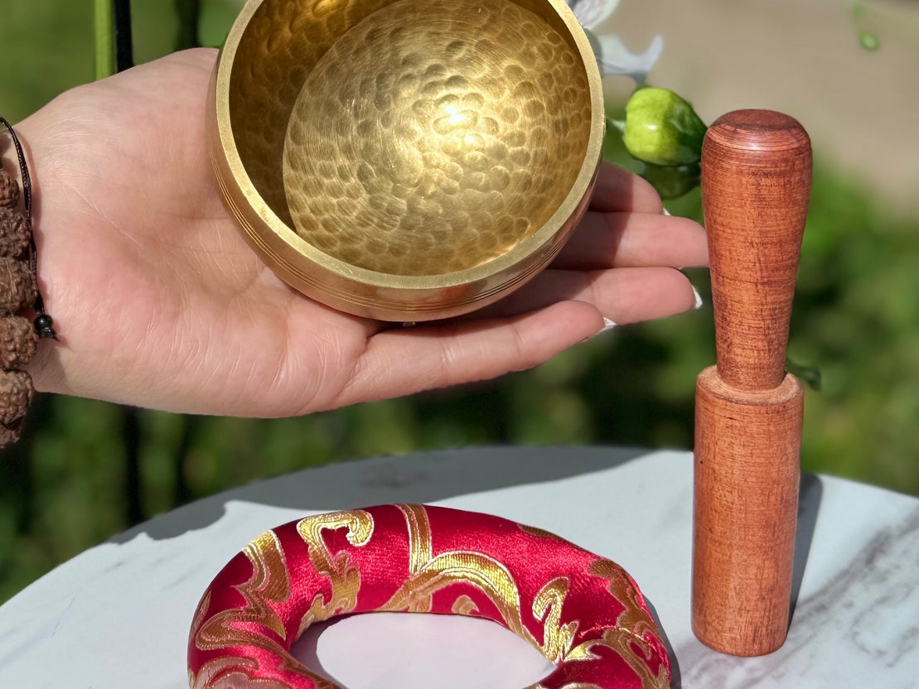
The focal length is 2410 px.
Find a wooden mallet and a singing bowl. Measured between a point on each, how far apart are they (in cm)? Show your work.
Wooden mallet: at (748, 383), depth ≈ 56.3 cm
Singing bowl: at (405, 124), depth ≈ 60.7 cm
Difference across the image ≈ 9.8 cm
Depth difference = 60.7 − 56.3 = 4.4 cm
Distance = √(difference across the image² + depth difference²) = √(9.8² + 4.4²) = 10.7 cm
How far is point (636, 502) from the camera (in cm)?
63.2
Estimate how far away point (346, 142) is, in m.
0.609
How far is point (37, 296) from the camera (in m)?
0.586
